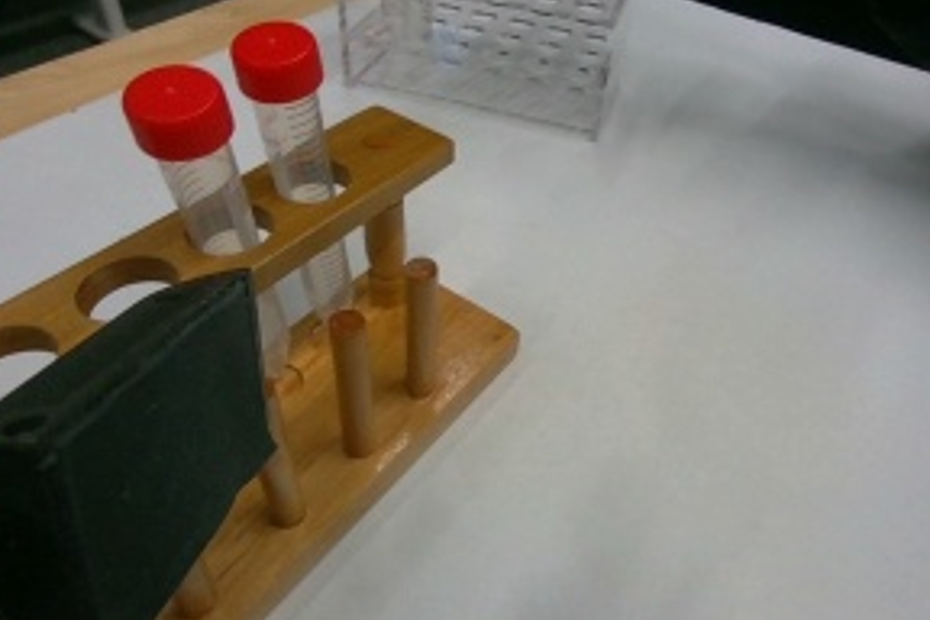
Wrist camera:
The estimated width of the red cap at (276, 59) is 2.0 cm.
